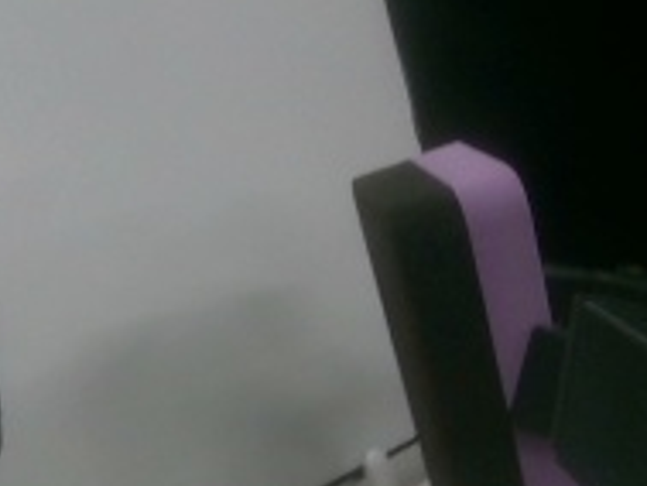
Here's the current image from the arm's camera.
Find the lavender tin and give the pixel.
no lavender tin in view
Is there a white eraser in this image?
no
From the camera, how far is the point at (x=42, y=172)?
207 millimetres
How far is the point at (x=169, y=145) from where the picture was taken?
249 millimetres
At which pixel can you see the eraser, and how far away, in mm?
(x=480, y=395), 161 millimetres
